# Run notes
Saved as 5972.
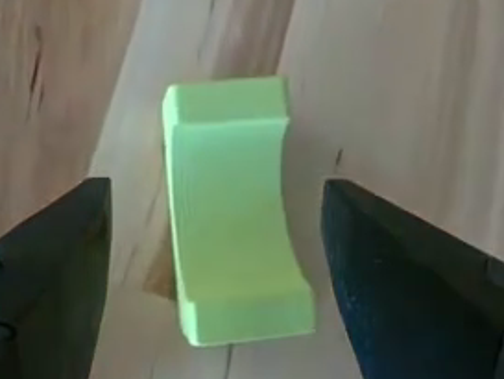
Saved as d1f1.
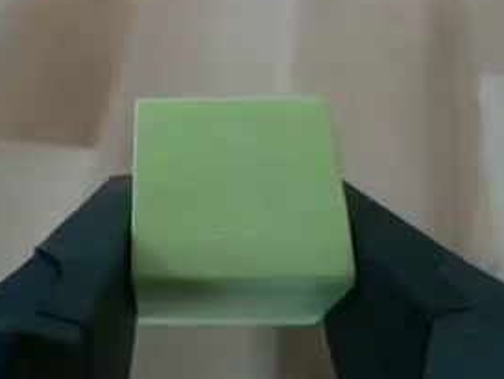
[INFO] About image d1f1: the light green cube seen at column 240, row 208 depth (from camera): 8.4 centimetres
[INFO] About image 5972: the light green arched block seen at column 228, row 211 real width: 2.7 centimetres
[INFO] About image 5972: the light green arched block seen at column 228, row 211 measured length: 6.2 centimetres
